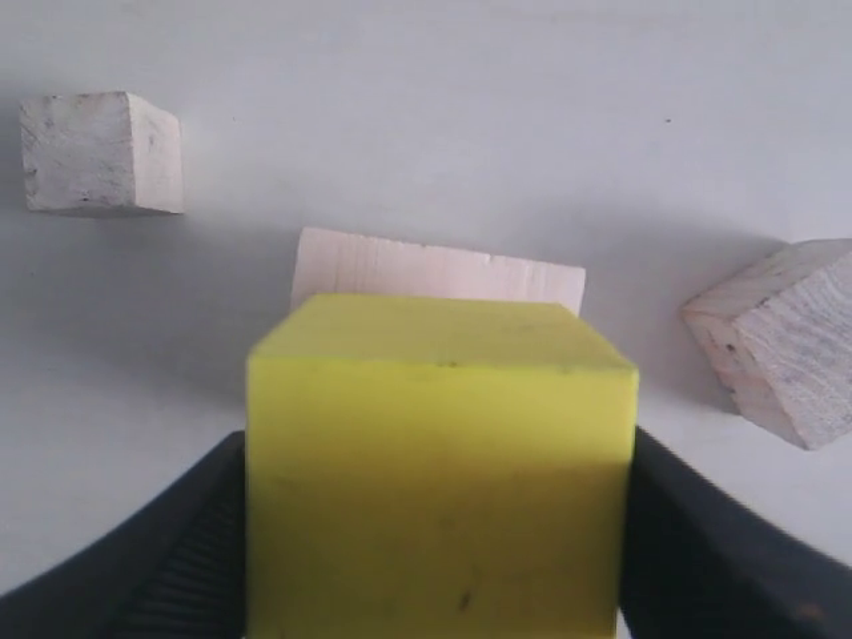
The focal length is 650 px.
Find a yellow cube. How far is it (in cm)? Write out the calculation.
Location: (439, 454)
Edges: (246, 465), (629, 465)
Span in pixels = 629 - 246 = 383 px
Actual span ~ 5.5 cm
Depth = focal length * actual span / span in pixels = 650 * 5.5 / 383 = 9.3 cm
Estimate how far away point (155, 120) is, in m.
0.240
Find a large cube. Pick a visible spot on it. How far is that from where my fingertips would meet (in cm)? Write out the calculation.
Where the fingertips would meet: pixel (432, 479), depth ~ 12.0 cm
Large cube: pixel (433, 273), depth ~ 18.0 cm
Forward = object depth - fingertip depth = 18.0 - 12.0 = 6.0 cm
Right of the fingertips ~ 0.1 cm
Down from the fingertips ~ -4.0 cm
Total distance = sqrt(forward**2 + right**2 + down**2) = sqrt(6.0**2 + 0.1**2 + (-4.0)**2) = 7.2 cm
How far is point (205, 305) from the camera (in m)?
0.267
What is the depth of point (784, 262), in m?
0.231
